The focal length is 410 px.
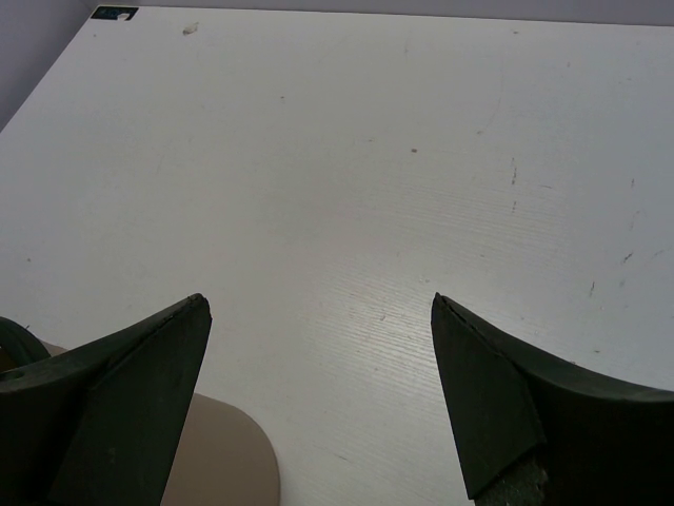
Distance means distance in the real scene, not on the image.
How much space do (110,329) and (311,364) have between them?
25.2 centimetres

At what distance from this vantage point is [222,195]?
1.692 ft

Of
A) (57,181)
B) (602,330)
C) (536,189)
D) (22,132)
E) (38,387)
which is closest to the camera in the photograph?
(38,387)

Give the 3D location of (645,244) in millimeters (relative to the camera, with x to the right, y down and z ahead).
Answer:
(277, -14, 367)

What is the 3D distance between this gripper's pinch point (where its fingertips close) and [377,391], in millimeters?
250

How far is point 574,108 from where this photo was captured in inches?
17.36

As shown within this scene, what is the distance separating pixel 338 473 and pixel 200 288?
0.246 metres

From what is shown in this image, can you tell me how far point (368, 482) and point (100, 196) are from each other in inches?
19.88

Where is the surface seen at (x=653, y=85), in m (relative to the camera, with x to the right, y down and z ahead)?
(0.332, -0.182, 0.428)

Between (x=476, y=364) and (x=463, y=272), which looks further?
(x=463, y=272)

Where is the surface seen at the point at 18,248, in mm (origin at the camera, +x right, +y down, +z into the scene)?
(-449, -15, 573)

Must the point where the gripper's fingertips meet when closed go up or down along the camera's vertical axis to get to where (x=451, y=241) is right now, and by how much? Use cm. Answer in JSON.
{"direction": "up", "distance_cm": 3.4}

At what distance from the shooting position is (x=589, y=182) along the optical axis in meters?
0.403

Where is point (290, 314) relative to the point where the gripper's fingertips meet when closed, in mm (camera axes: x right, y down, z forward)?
(-42, 41, 277)

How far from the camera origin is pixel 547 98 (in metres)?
0.454

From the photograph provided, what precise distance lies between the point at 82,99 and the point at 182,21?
21.4 centimetres

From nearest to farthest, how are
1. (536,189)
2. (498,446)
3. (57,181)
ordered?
(498,446) < (536,189) < (57,181)

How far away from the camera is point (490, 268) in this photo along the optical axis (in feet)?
1.292

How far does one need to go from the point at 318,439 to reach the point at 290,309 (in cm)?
12.9

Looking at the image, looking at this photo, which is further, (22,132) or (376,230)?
(22,132)

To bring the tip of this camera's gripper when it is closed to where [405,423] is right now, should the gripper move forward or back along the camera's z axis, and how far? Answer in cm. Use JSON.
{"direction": "forward", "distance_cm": 20.7}

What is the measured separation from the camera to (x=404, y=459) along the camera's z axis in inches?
13.61

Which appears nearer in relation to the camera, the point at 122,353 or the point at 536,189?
the point at 122,353

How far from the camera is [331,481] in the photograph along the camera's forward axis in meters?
0.353

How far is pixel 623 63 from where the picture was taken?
1.468 ft

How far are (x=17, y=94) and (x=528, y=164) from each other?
87.0 centimetres

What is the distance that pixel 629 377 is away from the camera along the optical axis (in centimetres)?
32.9
